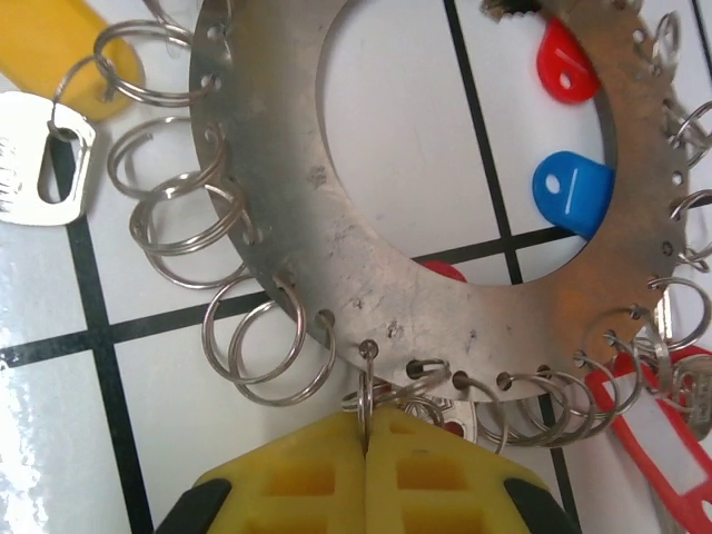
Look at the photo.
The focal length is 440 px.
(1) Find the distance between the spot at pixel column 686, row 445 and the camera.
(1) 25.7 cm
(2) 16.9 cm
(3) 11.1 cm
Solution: (3)
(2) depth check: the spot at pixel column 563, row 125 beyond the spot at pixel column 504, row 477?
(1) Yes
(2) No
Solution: (1)
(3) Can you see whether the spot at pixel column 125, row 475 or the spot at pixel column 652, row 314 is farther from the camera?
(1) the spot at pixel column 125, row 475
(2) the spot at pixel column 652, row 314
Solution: (2)
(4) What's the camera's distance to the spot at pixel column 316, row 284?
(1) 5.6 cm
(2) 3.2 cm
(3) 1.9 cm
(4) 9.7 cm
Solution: (4)
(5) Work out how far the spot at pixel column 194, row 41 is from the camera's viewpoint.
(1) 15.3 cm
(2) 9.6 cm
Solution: (2)
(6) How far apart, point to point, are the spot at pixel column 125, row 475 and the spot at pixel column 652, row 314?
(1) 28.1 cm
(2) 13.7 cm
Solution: (2)
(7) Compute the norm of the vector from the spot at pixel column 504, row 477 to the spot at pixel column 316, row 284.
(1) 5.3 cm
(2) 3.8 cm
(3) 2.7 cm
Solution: (1)
